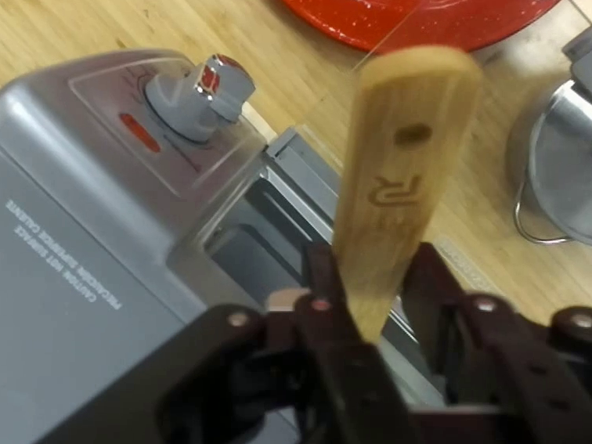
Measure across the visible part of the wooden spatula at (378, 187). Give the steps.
Physical size ~ 2.4 cm
Edge pixels: (341, 181), (438, 199)
Size in the image = sqrt((438 - 341)**2 + (199 - 181)**2) = 99 px
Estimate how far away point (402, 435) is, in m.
0.08
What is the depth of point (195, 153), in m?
0.24
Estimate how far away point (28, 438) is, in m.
0.20
